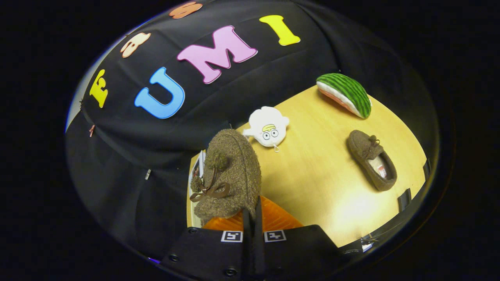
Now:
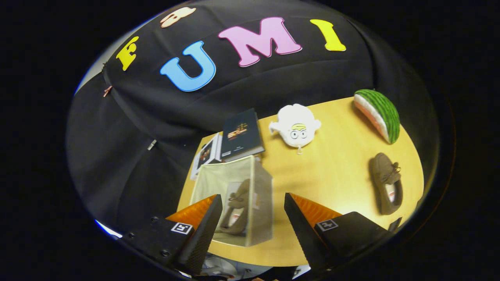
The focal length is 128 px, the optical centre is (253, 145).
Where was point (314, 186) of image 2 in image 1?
[297, 178]
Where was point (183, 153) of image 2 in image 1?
[178, 176]
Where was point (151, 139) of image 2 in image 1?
[145, 169]
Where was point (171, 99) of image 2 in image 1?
[153, 127]
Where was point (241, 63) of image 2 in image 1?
[205, 80]
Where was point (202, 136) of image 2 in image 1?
[190, 156]
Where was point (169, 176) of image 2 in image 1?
[172, 200]
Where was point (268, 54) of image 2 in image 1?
[228, 65]
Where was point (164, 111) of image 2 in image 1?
[149, 140]
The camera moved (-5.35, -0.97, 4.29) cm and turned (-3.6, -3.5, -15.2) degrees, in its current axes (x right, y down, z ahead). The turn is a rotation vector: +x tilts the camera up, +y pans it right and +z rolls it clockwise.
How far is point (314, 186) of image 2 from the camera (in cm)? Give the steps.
Match in image 1: (297, 178)
Lens distortion: too large to triangulate
Depth by eye ≈ 35.5 cm
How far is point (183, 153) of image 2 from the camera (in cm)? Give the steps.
Match in image 1: (178, 176)
Lens distortion: too large to triangulate
Depth by eye ≈ 97.6 cm
